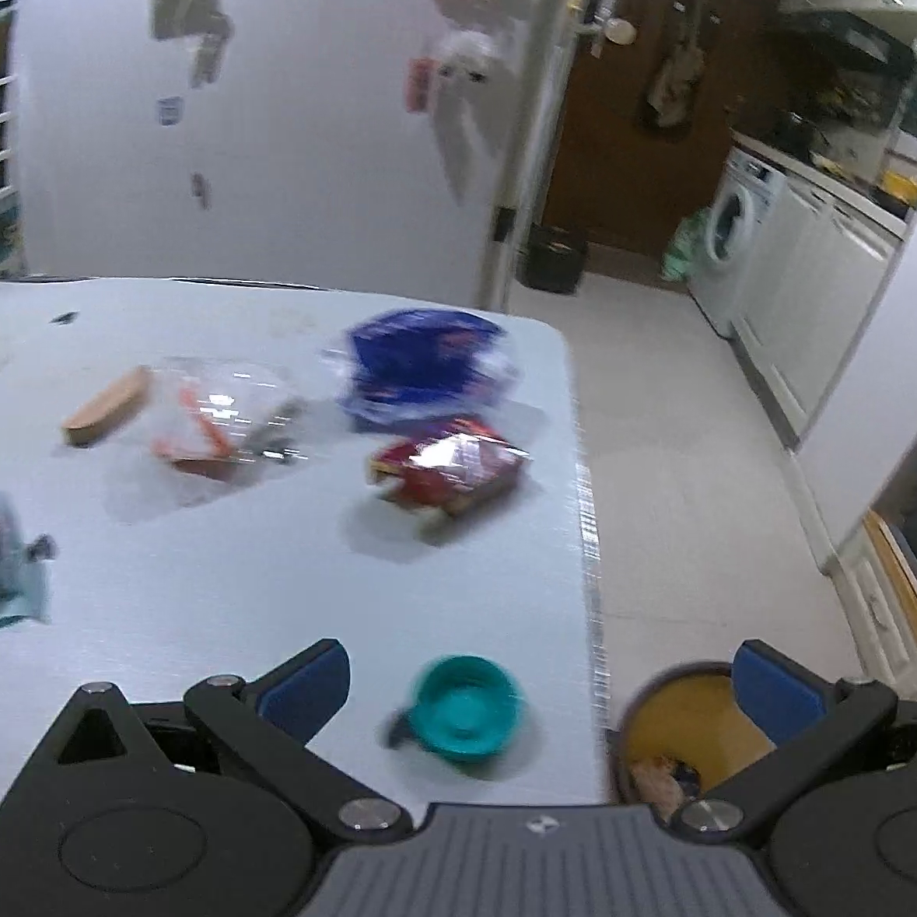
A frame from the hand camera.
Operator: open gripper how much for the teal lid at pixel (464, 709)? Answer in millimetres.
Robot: I'd put it at 49 millimetres.
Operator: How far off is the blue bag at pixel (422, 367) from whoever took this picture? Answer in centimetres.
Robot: About 40.1 centimetres.
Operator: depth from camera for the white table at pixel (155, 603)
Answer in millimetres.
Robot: It's about 258 millimetres away.
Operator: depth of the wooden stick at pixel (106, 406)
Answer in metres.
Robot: About 0.330 metres from the camera.
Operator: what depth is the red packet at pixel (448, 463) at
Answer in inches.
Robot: Estimated at 13.3 inches.
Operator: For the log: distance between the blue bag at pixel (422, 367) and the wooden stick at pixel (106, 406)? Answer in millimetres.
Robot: Looks like 242 millimetres.
